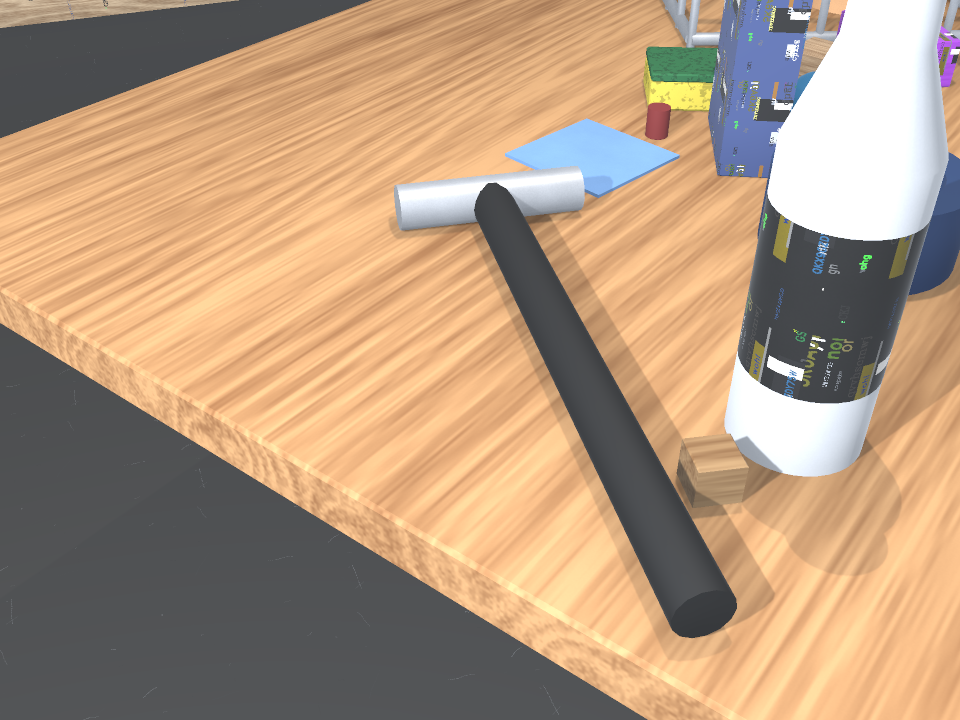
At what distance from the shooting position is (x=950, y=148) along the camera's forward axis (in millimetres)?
690

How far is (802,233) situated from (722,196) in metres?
0.270

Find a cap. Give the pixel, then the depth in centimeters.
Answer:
(658, 121), 69.2 centimeters

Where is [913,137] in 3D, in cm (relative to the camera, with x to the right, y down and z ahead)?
(14.7, -7.6, 34.6)

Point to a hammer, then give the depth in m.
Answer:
(584, 381), 0.445 m

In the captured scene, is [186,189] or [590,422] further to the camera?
[186,189]

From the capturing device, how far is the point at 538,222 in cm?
60.8

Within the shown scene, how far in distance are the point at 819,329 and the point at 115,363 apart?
331 mm

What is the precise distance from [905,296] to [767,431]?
78mm

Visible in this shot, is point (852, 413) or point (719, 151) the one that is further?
point (719, 151)

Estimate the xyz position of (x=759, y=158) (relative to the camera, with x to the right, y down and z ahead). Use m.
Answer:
(0.177, -0.128, 0.646)

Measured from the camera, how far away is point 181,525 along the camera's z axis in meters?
1.403

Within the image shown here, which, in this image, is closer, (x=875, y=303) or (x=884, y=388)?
(x=875, y=303)

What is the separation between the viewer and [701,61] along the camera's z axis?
0.743m

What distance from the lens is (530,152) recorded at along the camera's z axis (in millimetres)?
680

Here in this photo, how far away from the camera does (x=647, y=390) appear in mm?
479

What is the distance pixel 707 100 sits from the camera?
0.733m

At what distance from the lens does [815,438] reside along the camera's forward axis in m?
0.419

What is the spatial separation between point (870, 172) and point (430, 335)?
0.235 m
